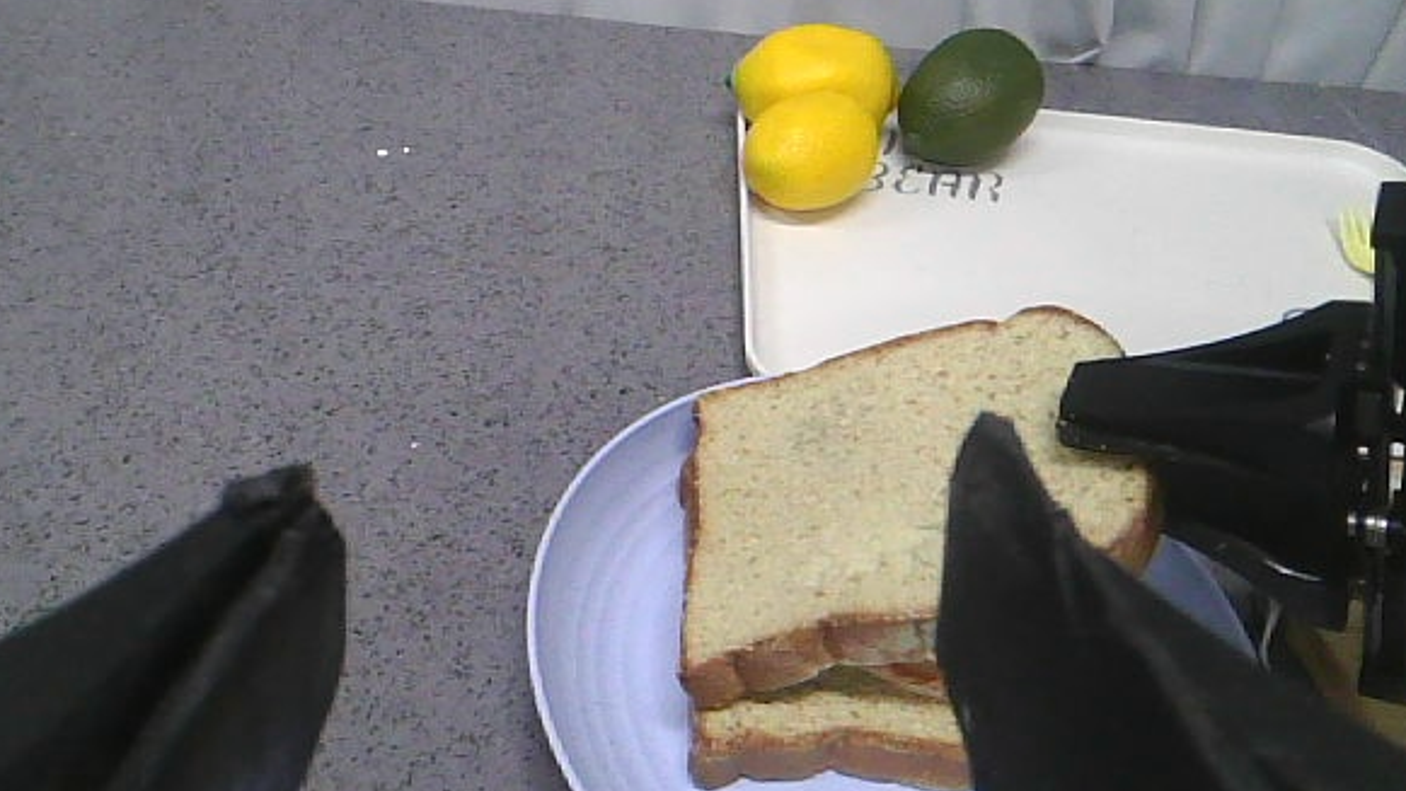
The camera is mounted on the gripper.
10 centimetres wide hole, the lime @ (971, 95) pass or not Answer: Yes.
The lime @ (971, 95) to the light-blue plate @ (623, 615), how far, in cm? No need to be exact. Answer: About 35 centimetres.
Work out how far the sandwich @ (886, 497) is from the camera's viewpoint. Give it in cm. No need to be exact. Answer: About 35 centimetres.
